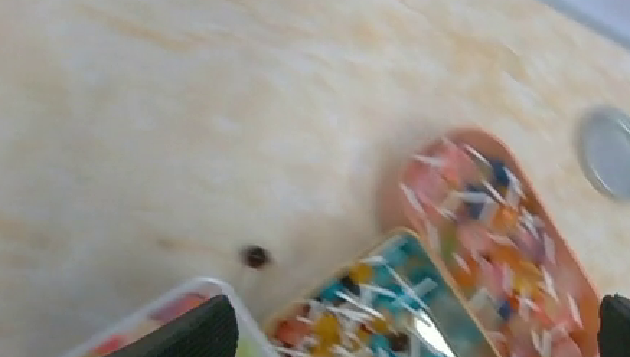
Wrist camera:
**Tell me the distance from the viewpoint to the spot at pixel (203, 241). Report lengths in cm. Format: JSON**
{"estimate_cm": 38.1}

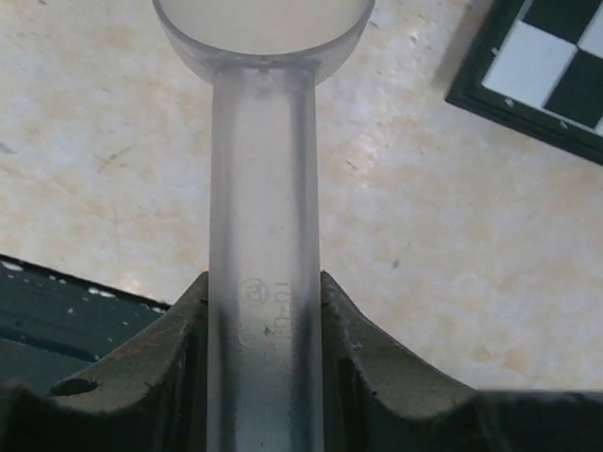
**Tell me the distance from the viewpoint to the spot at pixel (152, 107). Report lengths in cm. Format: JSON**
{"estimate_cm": 30.9}

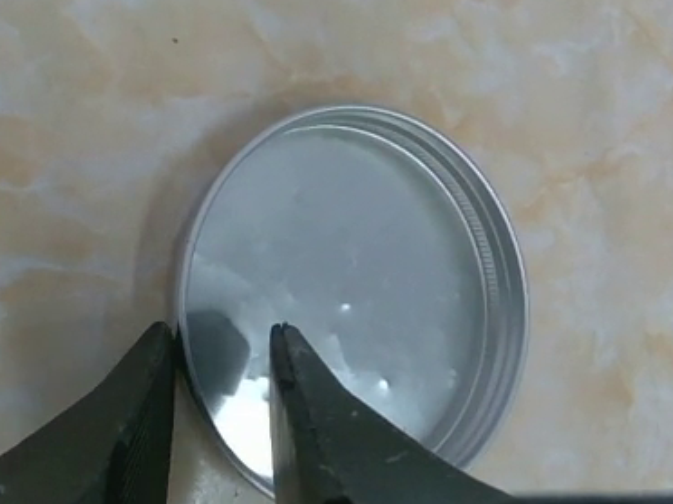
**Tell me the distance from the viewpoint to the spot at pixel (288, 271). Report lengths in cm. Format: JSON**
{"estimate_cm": 16.7}

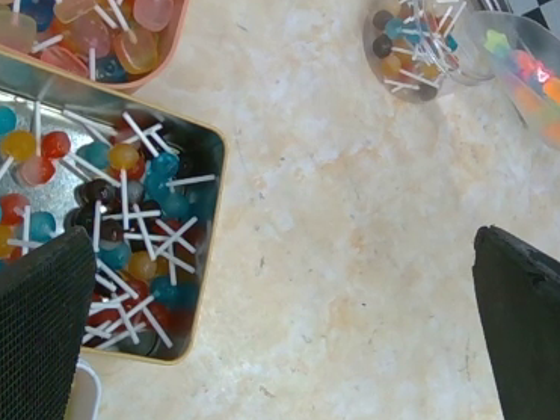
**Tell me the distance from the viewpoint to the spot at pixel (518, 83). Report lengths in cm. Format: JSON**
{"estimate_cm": 40.3}

